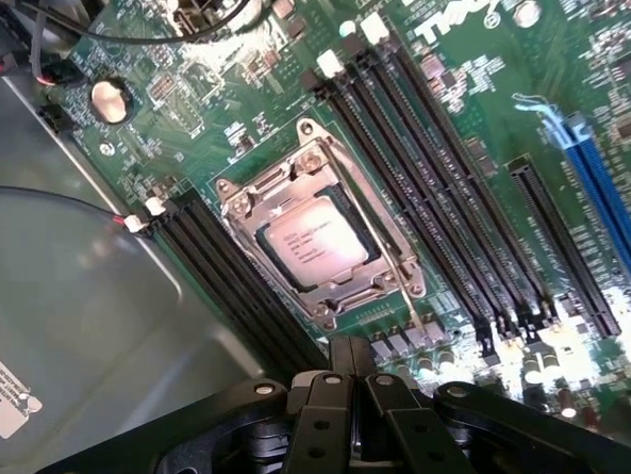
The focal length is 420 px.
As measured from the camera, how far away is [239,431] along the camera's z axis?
0.097 meters

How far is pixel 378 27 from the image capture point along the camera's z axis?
14.5 centimetres

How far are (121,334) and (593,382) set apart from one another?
0.776 feet

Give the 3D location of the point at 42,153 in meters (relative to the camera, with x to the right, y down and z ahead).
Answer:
(-0.142, -0.043, 0.216)

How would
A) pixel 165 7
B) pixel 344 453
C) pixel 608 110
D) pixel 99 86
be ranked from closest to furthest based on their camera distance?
pixel 344 453 → pixel 608 110 → pixel 165 7 → pixel 99 86

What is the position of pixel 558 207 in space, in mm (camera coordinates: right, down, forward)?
(101, -12, 172)

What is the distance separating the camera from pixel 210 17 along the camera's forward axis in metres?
0.178

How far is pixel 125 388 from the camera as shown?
0.200 m

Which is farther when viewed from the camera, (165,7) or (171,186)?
(171,186)

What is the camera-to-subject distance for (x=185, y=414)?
9.3 centimetres

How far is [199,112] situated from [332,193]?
0.248 ft

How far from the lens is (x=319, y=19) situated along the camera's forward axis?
16.6cm

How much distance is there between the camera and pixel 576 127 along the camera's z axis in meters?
0.143

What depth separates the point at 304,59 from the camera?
6.88 inches

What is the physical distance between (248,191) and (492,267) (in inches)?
4.72

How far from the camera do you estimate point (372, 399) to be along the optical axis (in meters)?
0.101

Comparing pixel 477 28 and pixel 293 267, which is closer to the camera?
pixel 477 28

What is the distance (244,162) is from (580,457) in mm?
173

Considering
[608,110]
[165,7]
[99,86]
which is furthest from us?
[99,86]

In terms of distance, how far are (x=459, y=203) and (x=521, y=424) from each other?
10.6 centimetres

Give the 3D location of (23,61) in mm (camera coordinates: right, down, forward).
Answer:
(-127, -77, 181)

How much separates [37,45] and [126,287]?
0.392 feet

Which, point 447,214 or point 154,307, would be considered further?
point 154,307
